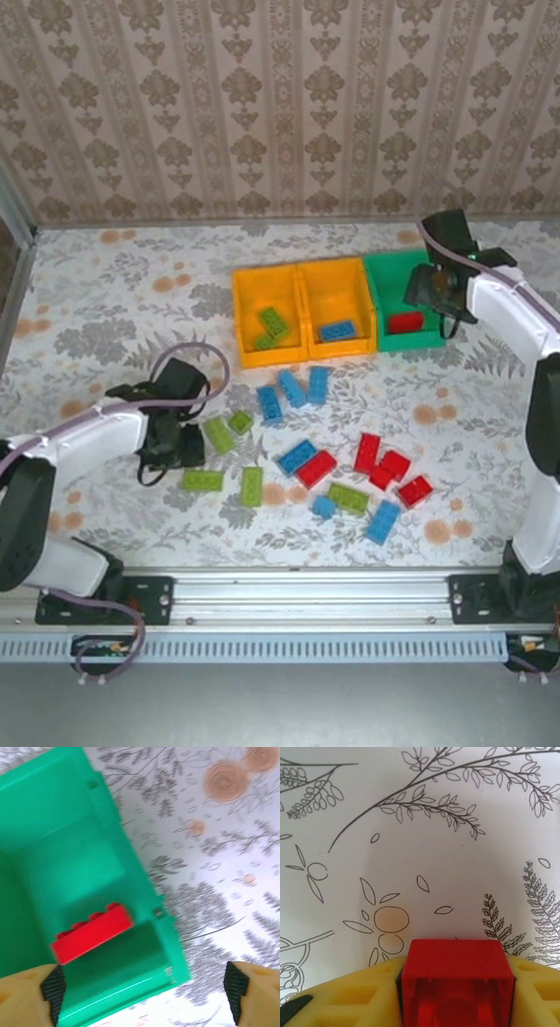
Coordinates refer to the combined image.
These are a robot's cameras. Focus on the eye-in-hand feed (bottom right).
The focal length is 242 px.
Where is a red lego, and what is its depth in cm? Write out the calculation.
Location: (459, 990)
Opposite edges: (402, 983), (514, 983)
Span in pixels = 514 − 402 = 112 px
Physical span ≈ 3.3 cm
Distance = focal length × physical span / span in pixels = 242 × 3.3 / 112 = 7.1 cm
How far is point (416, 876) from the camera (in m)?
0.084
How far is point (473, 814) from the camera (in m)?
0.078
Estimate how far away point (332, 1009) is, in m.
0.058
